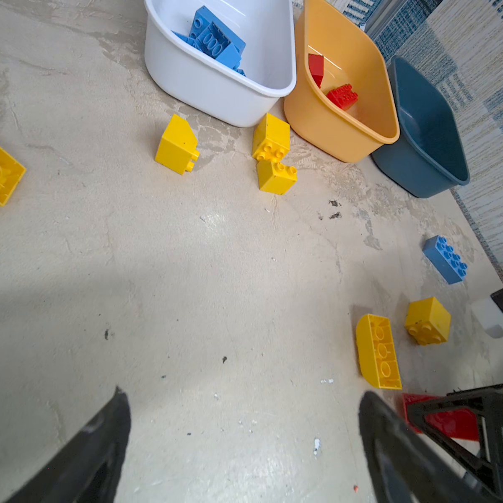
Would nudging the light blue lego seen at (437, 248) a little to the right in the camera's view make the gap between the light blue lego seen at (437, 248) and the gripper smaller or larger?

Larger.

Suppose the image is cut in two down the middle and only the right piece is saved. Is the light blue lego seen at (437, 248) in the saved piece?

Yes.

